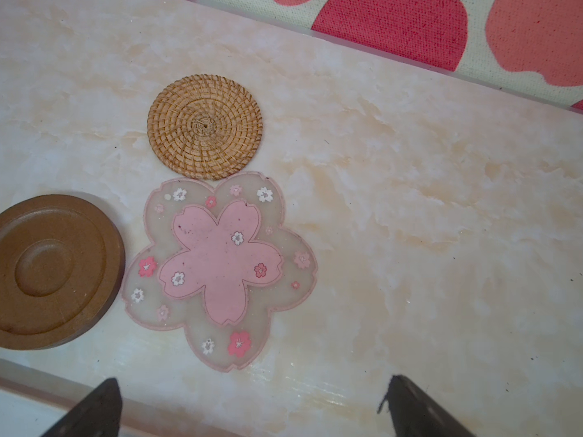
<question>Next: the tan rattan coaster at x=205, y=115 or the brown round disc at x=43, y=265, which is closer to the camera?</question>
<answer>the brown round disc</answer>
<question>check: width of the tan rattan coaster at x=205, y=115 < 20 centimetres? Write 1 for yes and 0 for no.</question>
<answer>1</answer>
